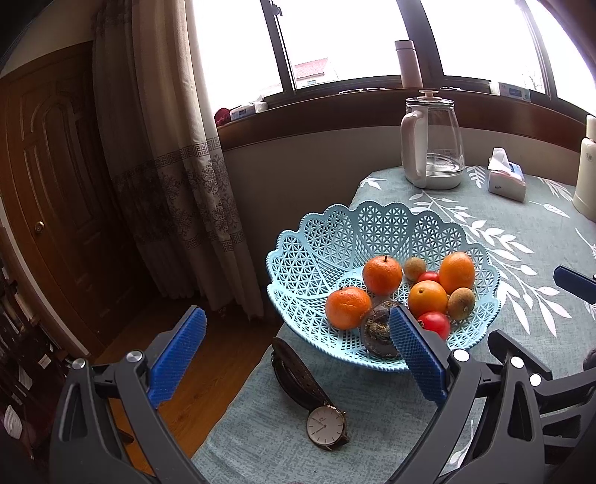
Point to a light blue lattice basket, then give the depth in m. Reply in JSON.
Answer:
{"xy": [335, 238], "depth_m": 0.275}

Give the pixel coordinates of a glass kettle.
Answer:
[432, 145]

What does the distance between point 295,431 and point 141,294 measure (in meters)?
1.66

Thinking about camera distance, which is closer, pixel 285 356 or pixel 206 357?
pixel 285 356

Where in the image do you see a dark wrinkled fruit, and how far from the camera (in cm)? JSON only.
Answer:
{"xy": [377, 330], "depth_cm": 14.3}

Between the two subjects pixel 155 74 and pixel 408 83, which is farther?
pixel 155 74

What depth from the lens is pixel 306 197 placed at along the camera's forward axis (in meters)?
0.83

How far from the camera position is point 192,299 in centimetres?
138.3

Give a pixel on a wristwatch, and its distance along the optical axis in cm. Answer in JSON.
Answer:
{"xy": [326, 428], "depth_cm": 11.9}

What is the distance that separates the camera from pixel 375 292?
0.21 meters

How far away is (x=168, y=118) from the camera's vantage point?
728mm

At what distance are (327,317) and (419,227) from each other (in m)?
0.16

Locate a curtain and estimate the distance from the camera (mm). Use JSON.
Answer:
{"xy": [168, 149], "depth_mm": 797}

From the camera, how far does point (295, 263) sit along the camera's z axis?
236mm

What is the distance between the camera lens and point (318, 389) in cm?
14.6

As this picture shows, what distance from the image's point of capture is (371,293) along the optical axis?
0.22 meters

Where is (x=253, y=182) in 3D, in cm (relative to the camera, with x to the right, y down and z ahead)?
(-17.1, -25.2, 89.8)

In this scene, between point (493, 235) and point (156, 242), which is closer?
point (493, 235)

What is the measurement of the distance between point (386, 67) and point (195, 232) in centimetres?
105.0

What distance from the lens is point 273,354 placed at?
0.18 meters

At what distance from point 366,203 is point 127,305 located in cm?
166.4

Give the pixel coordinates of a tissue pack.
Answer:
(507,181)

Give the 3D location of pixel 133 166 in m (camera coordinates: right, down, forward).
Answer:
(-0.854, -0.411, 0.933)
